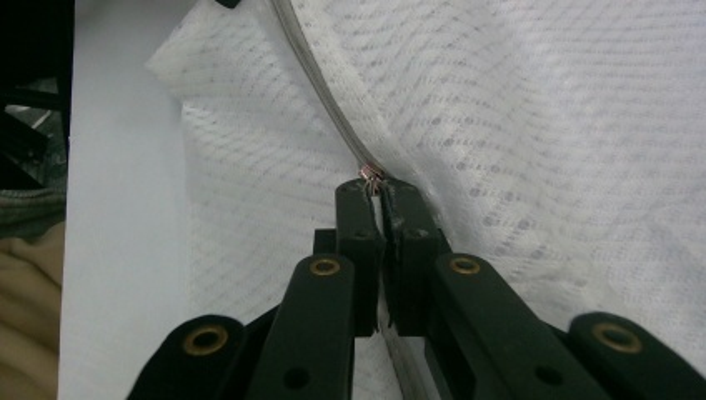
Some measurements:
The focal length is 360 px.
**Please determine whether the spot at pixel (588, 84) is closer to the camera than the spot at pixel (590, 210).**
no

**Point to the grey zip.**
(322, 82)

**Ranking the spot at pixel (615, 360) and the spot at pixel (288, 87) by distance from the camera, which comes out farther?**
The more distant is the spot at pixel (288, 87).

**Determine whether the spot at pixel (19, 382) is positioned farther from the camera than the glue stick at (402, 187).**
I'd need a view that shows the glue stick, and this one doesn't.

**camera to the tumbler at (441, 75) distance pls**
I can't find the tumbler in this picture.

